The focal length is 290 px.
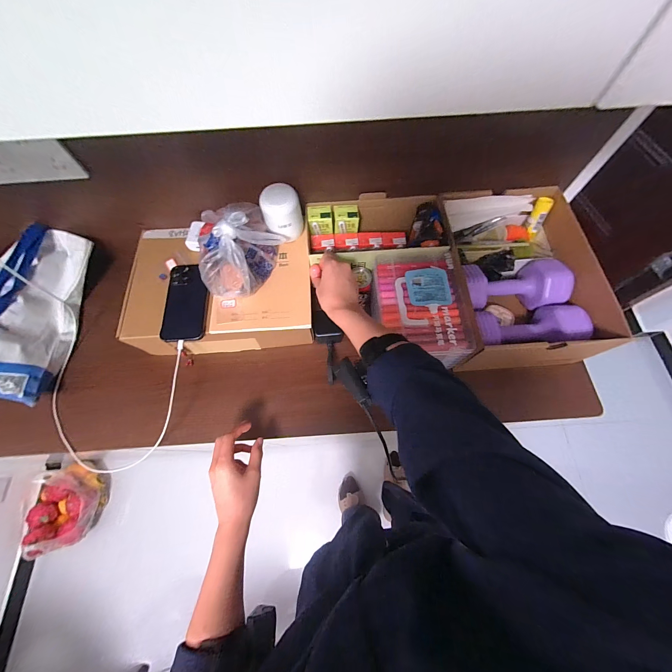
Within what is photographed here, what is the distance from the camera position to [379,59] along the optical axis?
0.621 meters

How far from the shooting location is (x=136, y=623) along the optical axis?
1.438m

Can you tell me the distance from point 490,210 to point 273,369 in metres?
0.580

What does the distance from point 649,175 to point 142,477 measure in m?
2.966

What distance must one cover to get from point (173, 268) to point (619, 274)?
2265 millimetres

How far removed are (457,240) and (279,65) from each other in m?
0.526

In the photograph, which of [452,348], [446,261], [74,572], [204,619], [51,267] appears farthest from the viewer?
[74,572]

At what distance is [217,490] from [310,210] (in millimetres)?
530

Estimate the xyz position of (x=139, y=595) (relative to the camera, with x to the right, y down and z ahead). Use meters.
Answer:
(-1.012, 1.335, 1.478)

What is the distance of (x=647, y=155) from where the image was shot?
134.8 cm

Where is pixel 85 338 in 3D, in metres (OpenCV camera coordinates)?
(-0.560, 0.005, 0.644)

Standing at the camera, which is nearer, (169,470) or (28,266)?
(28,266)

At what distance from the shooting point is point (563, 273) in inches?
22.56

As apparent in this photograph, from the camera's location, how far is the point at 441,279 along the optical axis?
1.711ft

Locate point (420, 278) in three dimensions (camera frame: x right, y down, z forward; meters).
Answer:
(0.152, -0.104, 0.519)

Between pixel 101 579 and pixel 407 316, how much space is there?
197.8cm

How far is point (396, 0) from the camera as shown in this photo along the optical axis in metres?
0.558

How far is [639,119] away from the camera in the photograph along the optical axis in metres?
0.493

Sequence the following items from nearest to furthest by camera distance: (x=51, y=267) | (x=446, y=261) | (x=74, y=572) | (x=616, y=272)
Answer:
(x=446, y=261), (x=51, y=267), (x=74, y=572), (x=616, y=272)

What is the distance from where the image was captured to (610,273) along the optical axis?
170.8cm

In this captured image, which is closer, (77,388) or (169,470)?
(77,388)

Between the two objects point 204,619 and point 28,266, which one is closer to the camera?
point 204,619

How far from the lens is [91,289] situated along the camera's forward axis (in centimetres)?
66.8
